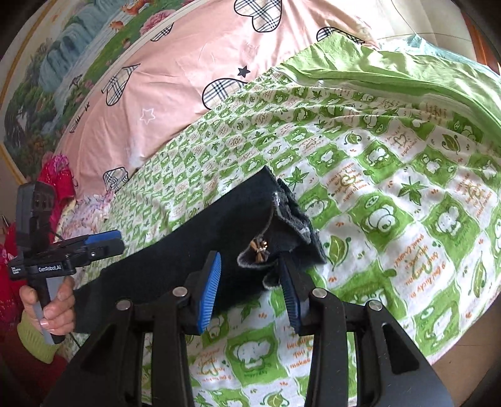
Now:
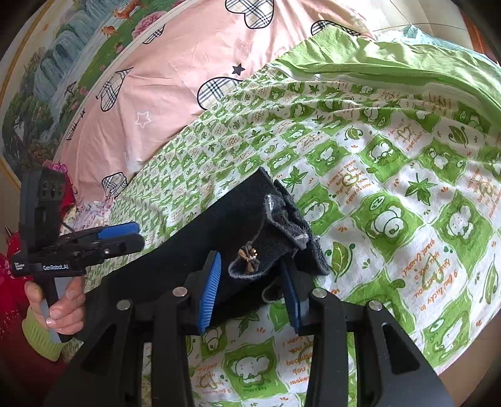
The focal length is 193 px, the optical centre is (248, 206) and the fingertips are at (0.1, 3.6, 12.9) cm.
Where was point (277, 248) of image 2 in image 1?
[285, 240]
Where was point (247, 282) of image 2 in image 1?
[252, 273]
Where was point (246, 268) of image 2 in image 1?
[256, 258]
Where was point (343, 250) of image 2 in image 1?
[340, 243]
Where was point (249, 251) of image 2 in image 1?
[260, 243]
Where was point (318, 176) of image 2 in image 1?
[318, 176]
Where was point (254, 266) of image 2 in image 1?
[263, 256]
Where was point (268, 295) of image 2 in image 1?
[269, 281]
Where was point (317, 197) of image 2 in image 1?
[317, 195]
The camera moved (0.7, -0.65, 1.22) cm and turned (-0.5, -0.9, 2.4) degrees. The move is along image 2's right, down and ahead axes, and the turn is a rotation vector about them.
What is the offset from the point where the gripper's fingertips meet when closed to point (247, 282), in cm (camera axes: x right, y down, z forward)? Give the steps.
In image 1: (252, 273)
Lens distortion: too large to triangulate
Estimated depth ≈ 12.6 cm
Right of the camera ≈ 0.0 cm
Down from the camera ≈ 5.3 cm
From the fingertips = (right, down, depth) − fingertips = (0.0, 5.3, 12.6) − (0.1, 3.6, 12.9) = (-0.1, 1.7, -0.3) cm
Would the fingertips close on that exact spot? maybe
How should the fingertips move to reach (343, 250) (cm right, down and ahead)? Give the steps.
In image 1: (340, 243)
Lens distortion: too large to triangulate
Estimated depth ≈ 11.5 cm
Right of the camera ≈ 6.4 cm
Down from the camera ≈ 3.0 cm
From the fingertips = (right, down, depth) − fingertips = (6.4, 3.0, 11.5) − (0.1, 3.6, 12.9) = (6.3, -0.6, -1.4) cm
Would the fingertips close on that exact spot? no
